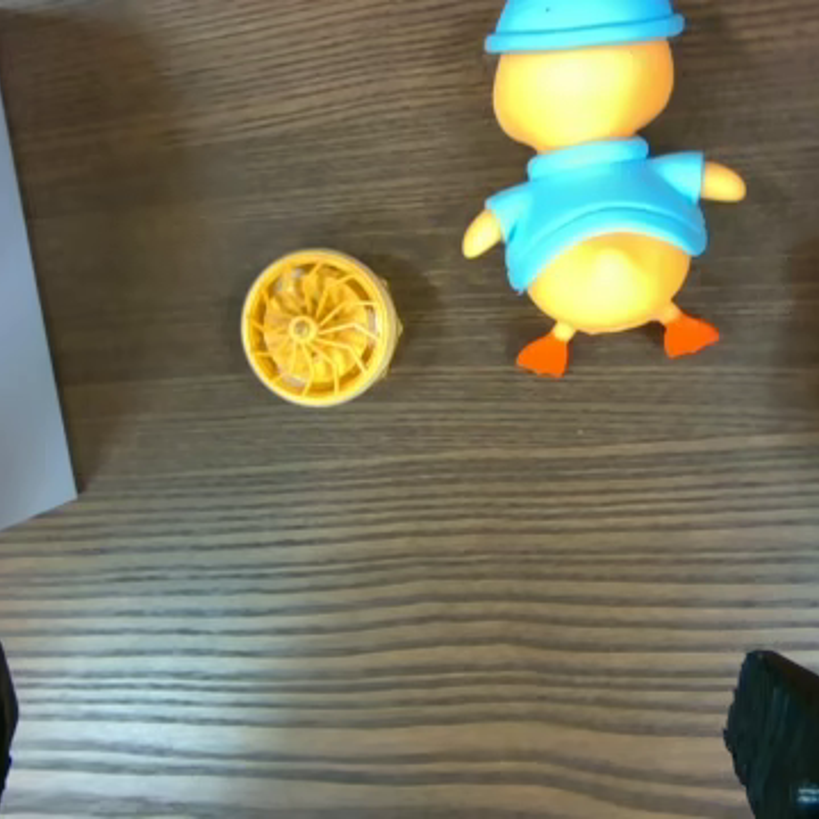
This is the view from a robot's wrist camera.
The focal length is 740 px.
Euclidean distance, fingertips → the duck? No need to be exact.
About 14 centimeters.
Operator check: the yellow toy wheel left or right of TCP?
Should be left.
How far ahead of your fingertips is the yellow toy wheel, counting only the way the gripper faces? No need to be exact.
About 16 centimeters.
